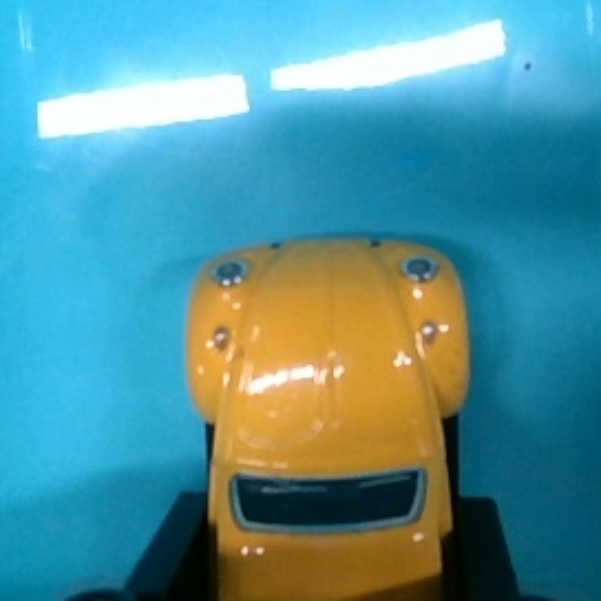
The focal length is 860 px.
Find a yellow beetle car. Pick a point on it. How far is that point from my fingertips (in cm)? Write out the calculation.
Where the fingertips would meet: at (335, 574), depth: about 16.4 cm
Yellow beetle car: at (325, 345), depth: about 13.6 cm
Ahead = object depth - fingertip depth = 13.6 - 16.4 = -2.8 cm
Right of the fingertips: about 0.0 cm
Down from the fingertips: about -4.7 cm
Total distance = sqrt(ahead^2 + right^2 + down^2) = sqrt((-2.8)^2 + 0.0^2 + (-4.7)^2) = 5.5 cm
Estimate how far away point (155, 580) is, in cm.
12.7
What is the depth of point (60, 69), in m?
0.168
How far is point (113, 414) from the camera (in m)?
0.177
